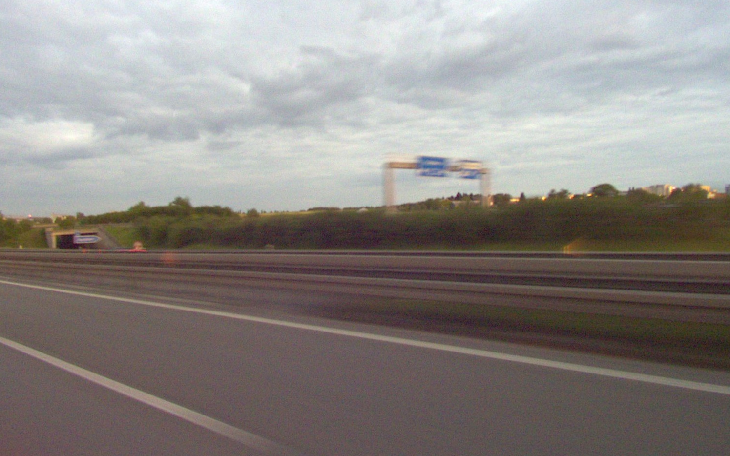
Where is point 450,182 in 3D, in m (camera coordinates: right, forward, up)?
(10.12, 59.53, 5.25)

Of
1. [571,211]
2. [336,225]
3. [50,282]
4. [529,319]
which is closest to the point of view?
[529,319]

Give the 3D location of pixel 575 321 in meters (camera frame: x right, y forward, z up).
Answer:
(3.61, 8.76, -1.58)

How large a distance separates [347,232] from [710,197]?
27.8 m

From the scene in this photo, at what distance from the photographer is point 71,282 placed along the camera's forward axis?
795 inches

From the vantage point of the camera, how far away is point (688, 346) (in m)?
6.60

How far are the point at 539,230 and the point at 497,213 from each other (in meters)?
4.28

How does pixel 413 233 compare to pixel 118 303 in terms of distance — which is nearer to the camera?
pixel 118 303

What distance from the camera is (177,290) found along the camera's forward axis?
1596cm

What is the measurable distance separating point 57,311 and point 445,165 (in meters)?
52.9

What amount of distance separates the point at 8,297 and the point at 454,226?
106 ft

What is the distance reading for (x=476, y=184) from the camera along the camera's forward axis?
64141 mm

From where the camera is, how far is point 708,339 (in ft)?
21.9

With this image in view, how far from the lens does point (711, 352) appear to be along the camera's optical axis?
6363 mm

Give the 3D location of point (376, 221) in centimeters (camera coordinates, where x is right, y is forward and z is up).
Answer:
(108, 4732, 56)

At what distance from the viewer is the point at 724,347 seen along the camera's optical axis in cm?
644

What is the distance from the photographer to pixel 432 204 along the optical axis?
48398 mm

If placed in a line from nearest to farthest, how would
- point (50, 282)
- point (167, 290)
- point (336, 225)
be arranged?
point (167, 290) → point (50, 282) → point (336, 225)

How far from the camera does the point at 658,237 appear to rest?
107ft

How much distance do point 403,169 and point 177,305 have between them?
153 ft

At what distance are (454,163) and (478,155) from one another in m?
4.09

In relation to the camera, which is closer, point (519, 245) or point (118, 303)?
point (118, 303)
